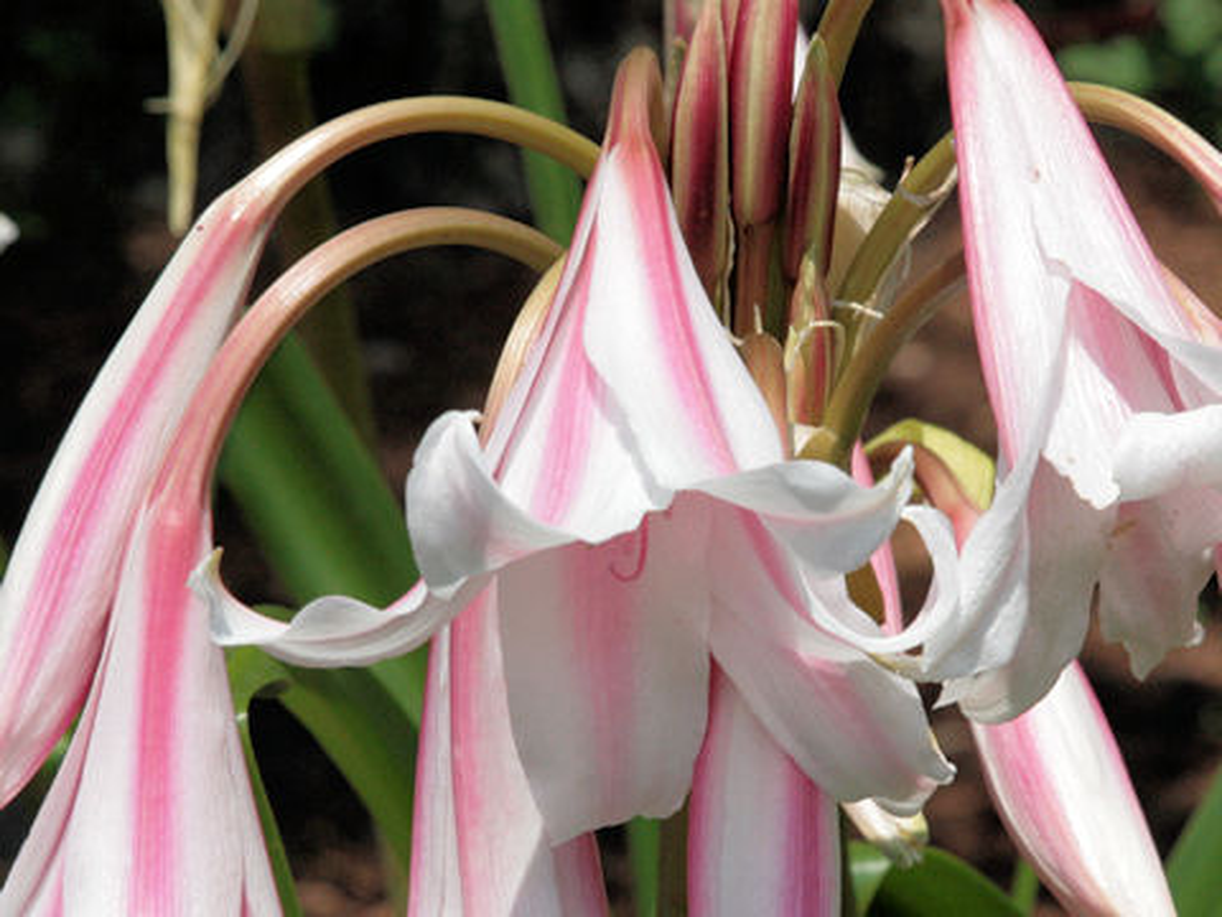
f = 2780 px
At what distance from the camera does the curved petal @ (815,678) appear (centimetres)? 36.0
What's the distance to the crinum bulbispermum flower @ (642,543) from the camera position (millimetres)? 377
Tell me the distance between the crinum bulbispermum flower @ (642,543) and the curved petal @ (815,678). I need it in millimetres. 33
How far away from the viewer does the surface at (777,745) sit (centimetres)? 37.1
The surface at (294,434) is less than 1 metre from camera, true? yes
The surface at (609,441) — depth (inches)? 13.6
